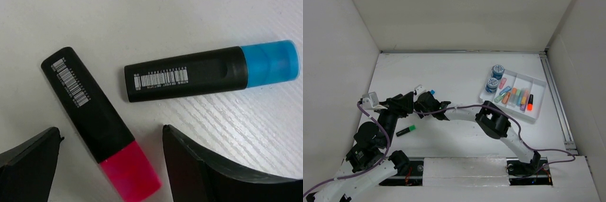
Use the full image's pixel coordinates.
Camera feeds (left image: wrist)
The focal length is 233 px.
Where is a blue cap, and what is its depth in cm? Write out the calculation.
Pixel: (271, 63)
Edge pixels: (268, 42), (274, 83)
Size in the image = sqrt((274 - 268)^2 + (83 - 42)^2) = 41 px
Actual size: about 2.3 cm
Distance from the camera = focal length * actual size / size in the image = 233 * 2.3 / 41 = 13.1 cm
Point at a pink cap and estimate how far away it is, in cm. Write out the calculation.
Pixel: (131, 174)
Edge pixels: (117, 153), (146, 197)
Size in the image = sqrt((146 - 117)^2 + (197 - 153)^2) = 53 px
Actual size: about 3.1 cm
Distance from the camera = focal length * actual size / size in the image = 233 * 3.1 / 53 = 13.6 cm
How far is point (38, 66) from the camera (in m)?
0.151
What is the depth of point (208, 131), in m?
0.144
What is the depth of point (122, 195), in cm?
13.6
